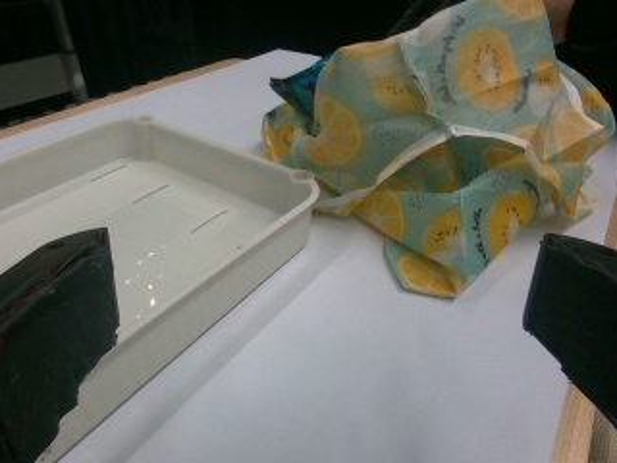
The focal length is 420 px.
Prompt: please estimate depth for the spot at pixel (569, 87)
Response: 28.8 centimetres

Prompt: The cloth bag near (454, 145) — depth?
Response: 26.5 centimetres

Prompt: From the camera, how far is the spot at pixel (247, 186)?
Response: 30.3 centimetres

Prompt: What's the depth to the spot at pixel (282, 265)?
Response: 26.3 centimetres

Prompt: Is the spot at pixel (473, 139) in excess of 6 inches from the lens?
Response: yes

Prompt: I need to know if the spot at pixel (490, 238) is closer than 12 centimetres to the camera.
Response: no

